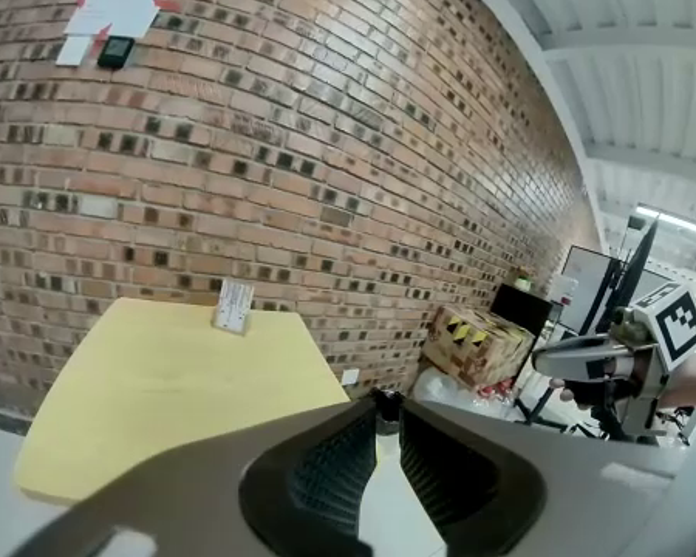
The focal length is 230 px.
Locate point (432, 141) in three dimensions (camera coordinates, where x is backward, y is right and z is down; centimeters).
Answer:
(-85.7, 33.5, -57.9)

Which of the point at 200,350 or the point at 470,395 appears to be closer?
the point at 200,350

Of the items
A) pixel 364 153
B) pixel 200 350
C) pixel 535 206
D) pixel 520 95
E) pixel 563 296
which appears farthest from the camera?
pixel 563 296

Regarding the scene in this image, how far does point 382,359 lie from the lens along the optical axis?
118.7 centimetres

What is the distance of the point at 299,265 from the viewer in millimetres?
822

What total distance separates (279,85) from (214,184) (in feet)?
1.143

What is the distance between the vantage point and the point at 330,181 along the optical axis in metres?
0.762

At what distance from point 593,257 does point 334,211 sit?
276.2cm

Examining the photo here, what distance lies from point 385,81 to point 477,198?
2.397 feet

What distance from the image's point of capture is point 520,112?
3.252 feet

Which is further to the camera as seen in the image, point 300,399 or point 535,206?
point 535,206

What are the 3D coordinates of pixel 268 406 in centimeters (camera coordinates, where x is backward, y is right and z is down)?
(-42.6, -16.6, 25.3)

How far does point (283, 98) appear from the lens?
60.7 centimetres

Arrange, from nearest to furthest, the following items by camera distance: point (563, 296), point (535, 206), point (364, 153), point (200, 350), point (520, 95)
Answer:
point (200, 350) < point (364, 153) < point (520, 95) < point (535, 206) < point (563, 296)

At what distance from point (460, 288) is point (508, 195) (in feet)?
2.161

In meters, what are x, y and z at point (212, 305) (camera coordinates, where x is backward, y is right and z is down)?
(-0.737, -0.454, 0.086)

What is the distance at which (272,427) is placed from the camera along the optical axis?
0.072m

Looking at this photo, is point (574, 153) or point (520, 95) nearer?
point (520, 95)

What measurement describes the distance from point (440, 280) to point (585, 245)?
323.0cm

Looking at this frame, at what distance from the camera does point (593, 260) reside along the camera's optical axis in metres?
1.669

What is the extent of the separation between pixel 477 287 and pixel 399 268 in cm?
68.7

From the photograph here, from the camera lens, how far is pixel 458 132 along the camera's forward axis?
88.8 cm

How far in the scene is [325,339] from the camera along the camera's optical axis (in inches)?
38.57
